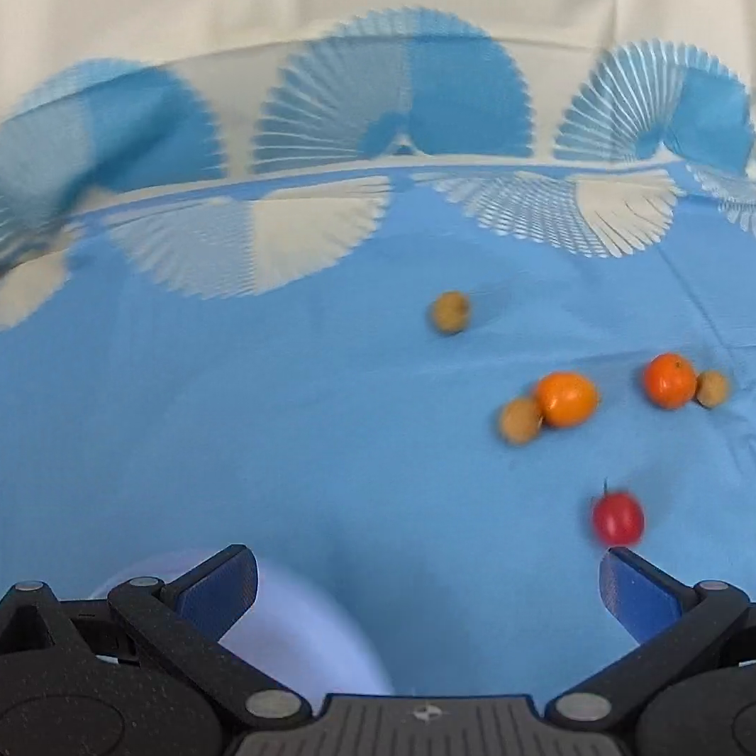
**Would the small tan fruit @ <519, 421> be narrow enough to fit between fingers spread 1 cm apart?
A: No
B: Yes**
A

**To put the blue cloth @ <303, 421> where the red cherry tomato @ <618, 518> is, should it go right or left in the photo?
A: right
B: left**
A

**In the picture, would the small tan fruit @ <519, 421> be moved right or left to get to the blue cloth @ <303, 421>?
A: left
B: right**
A

